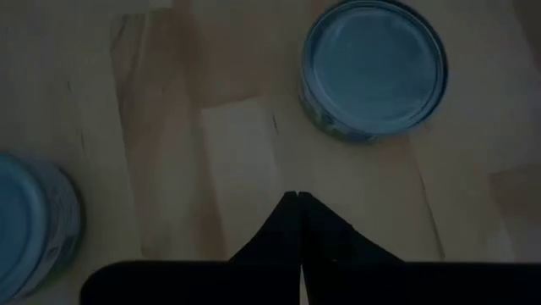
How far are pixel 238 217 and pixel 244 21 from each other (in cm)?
13.4

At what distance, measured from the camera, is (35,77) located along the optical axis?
179 millimetres

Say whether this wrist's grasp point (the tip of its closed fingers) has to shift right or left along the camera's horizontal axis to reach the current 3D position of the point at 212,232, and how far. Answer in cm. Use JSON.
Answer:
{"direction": "left", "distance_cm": 4.8}

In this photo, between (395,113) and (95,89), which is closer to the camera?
(395,113)

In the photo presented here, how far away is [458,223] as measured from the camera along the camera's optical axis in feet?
0.58

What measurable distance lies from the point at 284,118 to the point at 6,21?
198mm

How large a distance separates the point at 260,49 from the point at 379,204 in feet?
0.43

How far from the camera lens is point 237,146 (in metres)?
0.18

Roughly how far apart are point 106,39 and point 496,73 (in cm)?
27.6

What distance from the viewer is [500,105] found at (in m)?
0.19

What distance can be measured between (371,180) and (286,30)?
0.12 meters

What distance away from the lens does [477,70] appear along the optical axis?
19.6 cm

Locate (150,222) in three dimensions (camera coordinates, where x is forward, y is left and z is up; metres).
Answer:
(0.168, 0.076, -0.042)

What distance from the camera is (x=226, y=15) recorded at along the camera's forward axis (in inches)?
7.59

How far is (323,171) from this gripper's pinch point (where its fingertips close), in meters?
0.07

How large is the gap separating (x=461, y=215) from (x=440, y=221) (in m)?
0.01

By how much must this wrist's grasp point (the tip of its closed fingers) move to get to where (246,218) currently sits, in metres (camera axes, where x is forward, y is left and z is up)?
(0.062, 0.027, -0.021)

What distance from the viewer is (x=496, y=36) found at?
0.660 ft

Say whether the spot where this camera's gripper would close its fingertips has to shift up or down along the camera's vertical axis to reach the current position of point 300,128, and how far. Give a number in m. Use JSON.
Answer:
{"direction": "up", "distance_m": 0.035}

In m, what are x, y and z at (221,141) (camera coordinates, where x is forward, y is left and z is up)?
(0.178, 0.034, 0.008)

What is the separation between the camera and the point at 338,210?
175 mm

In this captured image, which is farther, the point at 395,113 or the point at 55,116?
the point at 55,116

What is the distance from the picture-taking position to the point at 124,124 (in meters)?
0.18

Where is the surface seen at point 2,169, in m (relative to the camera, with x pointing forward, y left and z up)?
(0.137, 0.136, -0.008)
